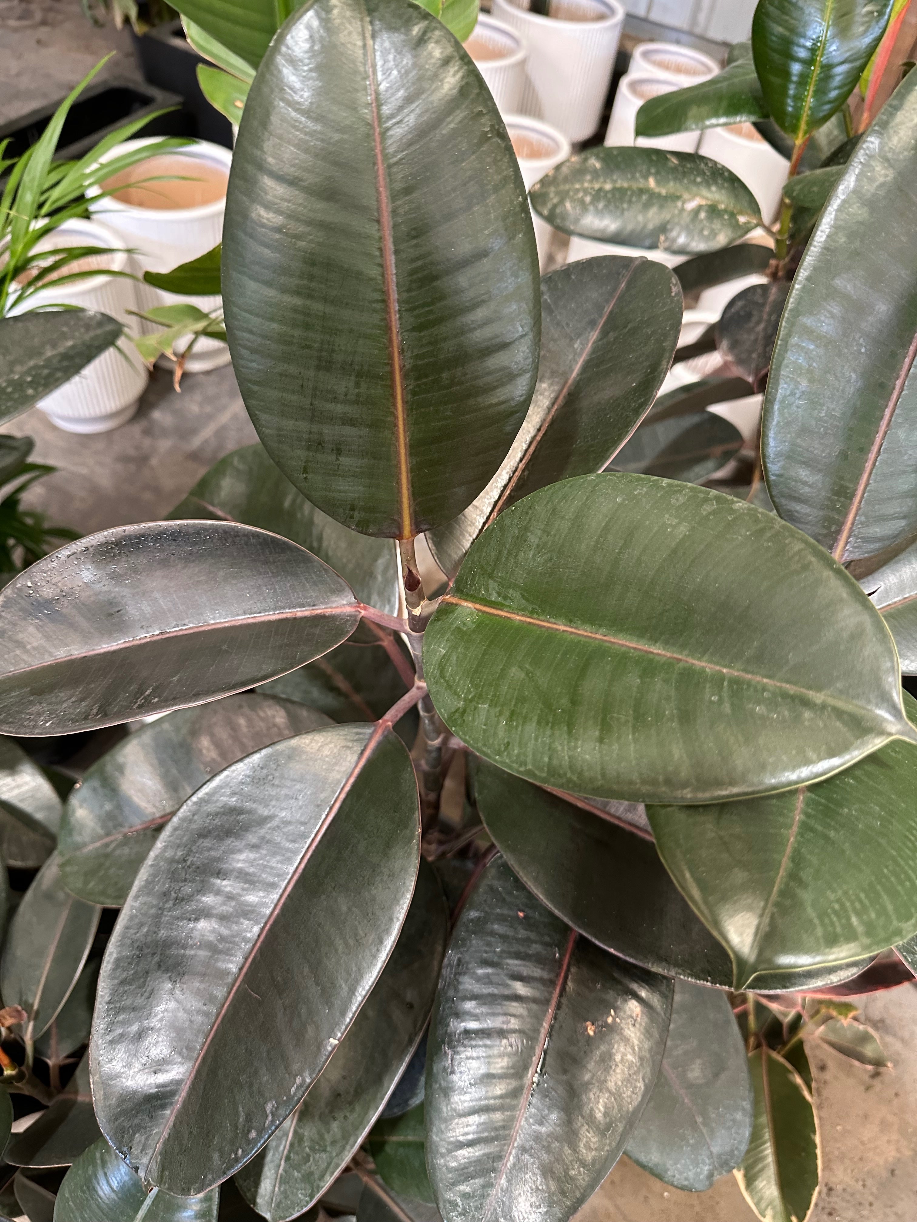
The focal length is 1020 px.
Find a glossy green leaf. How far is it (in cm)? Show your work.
Location: (253, 949)
Opposite edges: (139, 1170), (367, 726)
Apparent size = √((367 − 139)² + (1170 − 726)²) = 499 px
True size ≈ 16.6 cm
Depth = focal length × true size ÷ apparent size = 1020 × 16.6 ÷ 499 = 33.9 cm
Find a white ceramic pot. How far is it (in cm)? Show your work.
Location: (172, 242)
Opposite edges: (150, 139), (199, 372)
Apparent size = √((199 − 150)² + (372 − 139)²) = 238 px
True size ≈ 20.7 cm
Depth = focal length × true size ÷ apparent size = 1020 × 20.7 ÷ 238 = 88.7 cm
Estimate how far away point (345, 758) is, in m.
0.365
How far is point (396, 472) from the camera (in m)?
0.337
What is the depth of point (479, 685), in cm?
30.5
